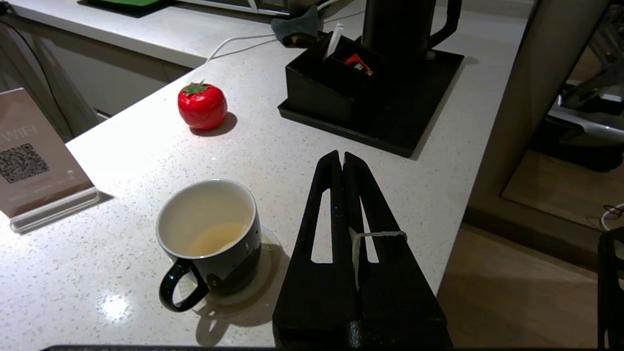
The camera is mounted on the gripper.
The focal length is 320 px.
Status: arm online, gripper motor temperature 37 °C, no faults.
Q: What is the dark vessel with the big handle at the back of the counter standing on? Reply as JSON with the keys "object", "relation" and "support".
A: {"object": "dark vessel with handle", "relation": "on", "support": "black tray"}
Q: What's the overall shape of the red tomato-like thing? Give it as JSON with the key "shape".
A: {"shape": "round"}
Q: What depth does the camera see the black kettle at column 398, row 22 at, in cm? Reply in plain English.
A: I'd say 56.7 centimeters.
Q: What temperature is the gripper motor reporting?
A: 37 °C
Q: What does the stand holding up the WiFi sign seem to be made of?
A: It seems to be made of clear plastic.
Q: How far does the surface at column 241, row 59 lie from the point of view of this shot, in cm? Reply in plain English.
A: It's about 72.1 centimeters away.
